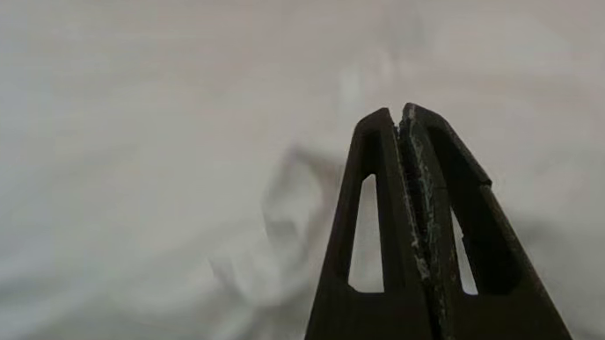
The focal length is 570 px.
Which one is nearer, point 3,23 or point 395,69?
point 395,69

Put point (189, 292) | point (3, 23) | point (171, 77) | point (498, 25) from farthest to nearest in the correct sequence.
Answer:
1. point (3, 23)
2. point (171, 77)
3. point (498, 25)
4. point (189, 292)

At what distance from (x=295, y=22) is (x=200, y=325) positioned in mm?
550

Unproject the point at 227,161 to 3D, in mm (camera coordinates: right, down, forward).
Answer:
(-72, -9, 571)

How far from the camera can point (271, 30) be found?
34.25 inches

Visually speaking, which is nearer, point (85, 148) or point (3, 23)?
point (85, 148)

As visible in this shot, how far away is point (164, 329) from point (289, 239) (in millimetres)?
152

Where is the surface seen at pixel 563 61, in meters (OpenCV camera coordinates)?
(0.247, -0.102, 0.510)

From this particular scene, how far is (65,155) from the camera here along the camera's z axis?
1.955ft

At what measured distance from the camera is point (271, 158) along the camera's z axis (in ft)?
1.845

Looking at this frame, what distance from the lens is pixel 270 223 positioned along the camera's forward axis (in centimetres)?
42.1

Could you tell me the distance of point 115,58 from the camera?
81.3 centimetres

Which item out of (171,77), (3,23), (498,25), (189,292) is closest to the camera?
(189,292)

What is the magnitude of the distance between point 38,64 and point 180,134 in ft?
1.037

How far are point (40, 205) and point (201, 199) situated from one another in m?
0.154

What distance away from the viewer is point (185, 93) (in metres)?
0.697

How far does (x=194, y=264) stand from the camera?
500 millimetres

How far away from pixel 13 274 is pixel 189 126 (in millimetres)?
212

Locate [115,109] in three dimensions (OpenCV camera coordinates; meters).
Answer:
(-0.212, -0.070, 0.679)

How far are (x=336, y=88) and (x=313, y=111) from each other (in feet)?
0.182

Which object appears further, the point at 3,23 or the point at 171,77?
the point at 3,23

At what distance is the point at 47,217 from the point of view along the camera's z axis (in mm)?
555

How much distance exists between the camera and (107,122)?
25.37 inches
